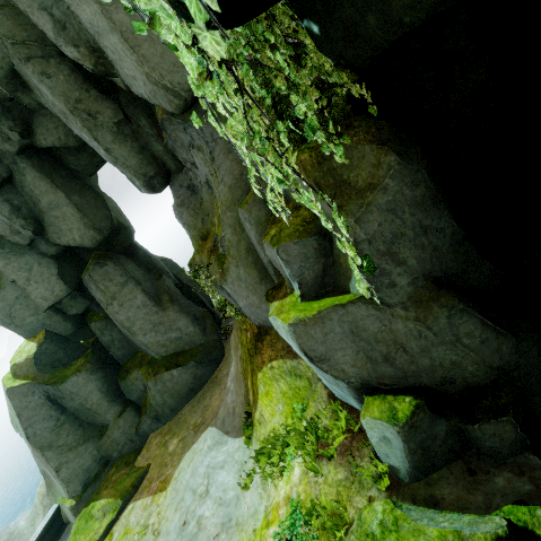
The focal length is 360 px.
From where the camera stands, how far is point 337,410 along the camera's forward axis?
23.5ft

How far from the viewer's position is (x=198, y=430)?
1276cm

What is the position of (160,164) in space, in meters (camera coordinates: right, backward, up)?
(-3.21, -10.29, 3.13)

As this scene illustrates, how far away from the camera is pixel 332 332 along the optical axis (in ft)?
19.0

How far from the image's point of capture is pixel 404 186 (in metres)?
4.77

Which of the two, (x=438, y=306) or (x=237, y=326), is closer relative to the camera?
(x=438, y=306)

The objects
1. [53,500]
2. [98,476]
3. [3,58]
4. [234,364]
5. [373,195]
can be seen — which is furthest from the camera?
[53,500]

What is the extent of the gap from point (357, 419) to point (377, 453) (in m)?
1.02

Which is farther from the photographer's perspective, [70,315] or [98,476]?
[70,315]

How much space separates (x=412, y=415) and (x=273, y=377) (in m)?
4.01

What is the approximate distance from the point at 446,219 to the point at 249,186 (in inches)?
172

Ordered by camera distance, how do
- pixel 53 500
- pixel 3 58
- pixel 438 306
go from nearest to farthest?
pixel 438 306 < pixel 3 58 < pixel 53 500

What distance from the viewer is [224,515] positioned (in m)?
9.16

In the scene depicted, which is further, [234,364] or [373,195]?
[234,364]

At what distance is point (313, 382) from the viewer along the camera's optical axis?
7.99 meters

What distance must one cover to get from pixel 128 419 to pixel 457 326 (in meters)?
14.7

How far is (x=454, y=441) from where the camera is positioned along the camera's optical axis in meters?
5.52

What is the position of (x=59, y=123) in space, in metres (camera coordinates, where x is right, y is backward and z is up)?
(-7.05, -11.51, 4.92)

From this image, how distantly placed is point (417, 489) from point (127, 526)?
33.0 feet

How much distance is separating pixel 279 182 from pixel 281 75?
168 cm

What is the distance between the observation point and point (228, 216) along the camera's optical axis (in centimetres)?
863

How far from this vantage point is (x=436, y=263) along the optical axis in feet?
17.2

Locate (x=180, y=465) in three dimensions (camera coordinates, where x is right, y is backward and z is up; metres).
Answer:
(-2.90, -11.97, -6.19)
